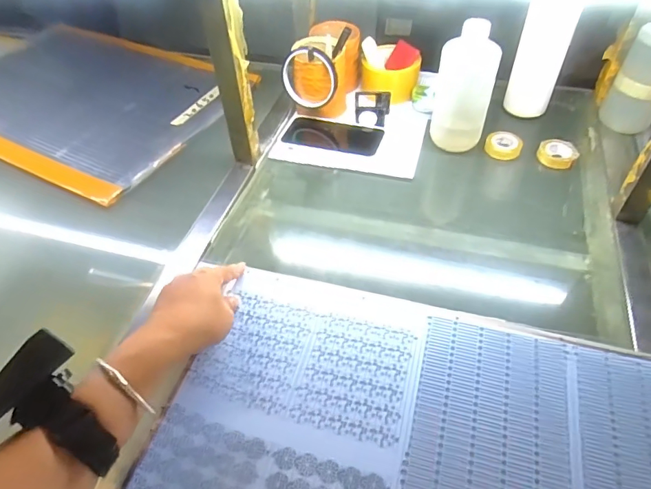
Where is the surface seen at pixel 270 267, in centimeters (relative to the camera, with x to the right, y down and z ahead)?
(-6.4, 2.7, 54.0)

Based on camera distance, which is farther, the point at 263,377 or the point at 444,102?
the point at 444,102

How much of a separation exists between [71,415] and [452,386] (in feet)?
1.030

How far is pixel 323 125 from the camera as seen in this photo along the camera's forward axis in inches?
29.52

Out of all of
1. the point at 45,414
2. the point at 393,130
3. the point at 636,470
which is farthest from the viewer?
the point at 393,130

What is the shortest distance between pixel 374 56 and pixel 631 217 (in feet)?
1.470

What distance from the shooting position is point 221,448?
39.5 centimetres

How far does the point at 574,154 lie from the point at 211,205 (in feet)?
1.627

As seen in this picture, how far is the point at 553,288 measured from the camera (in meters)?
0.503

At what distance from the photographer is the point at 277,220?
1.949 ft

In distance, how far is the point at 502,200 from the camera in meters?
0.610

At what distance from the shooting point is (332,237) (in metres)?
0.570

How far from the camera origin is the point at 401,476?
1.250 ft

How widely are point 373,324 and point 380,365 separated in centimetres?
4.6

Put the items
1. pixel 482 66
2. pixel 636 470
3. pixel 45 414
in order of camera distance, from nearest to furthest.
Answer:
pixel 45 414 < pixel 636 470 < pixel 482 66

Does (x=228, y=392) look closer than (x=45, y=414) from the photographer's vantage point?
No

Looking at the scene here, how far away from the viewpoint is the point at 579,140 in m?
0.672

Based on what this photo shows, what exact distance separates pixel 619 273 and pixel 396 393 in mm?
294

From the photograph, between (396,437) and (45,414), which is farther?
(396,437)

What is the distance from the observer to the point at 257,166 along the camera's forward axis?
2.192ft

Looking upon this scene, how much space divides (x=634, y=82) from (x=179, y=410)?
70.8cm

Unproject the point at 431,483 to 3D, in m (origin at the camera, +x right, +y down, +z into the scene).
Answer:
(0.087, 0.196, 0.378)

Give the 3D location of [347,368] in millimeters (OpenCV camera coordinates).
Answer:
(21, 120, 449)
